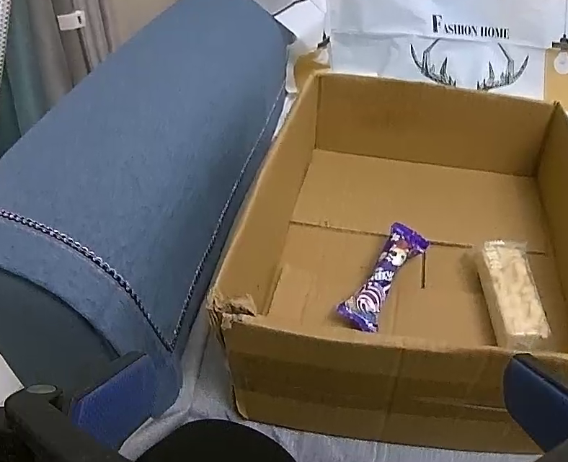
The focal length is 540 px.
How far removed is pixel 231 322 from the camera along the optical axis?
298mm

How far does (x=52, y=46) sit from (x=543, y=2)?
78.0 centimetres

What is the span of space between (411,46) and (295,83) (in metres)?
0.175

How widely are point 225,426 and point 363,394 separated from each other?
11.7 centimetres

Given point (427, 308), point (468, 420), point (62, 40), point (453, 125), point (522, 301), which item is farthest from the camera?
point (62, 40)

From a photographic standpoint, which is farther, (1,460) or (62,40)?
(62,40)

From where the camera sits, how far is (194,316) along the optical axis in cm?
42.5

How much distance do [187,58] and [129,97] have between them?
0.098 metres

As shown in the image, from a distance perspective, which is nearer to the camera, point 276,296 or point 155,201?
point 155,201

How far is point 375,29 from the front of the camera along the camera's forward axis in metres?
0.719

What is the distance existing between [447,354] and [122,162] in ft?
0.879

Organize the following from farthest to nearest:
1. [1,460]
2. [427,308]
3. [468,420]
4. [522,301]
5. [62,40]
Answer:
1. [62,40]
2. [427,308]
3. [522,301]
4. [468,420]
5. [1,460]

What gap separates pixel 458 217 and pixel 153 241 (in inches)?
11.43

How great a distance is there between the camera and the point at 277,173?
444mm

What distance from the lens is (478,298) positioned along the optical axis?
1.389ft

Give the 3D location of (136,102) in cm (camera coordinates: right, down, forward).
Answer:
(-13.0, -11.1, 45.0)

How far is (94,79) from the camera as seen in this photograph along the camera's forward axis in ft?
1.567

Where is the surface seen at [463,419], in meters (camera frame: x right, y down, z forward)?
(0.114, 0.123, 0.319)

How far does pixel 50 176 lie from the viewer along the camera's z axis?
0.363m

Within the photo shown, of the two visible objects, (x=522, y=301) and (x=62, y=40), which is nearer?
(x=522, y=301)

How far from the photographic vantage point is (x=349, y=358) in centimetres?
29.7

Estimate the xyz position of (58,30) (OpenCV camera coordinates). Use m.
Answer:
(-0.383, -0.331, 0.801)

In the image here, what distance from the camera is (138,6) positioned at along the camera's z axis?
1.006m
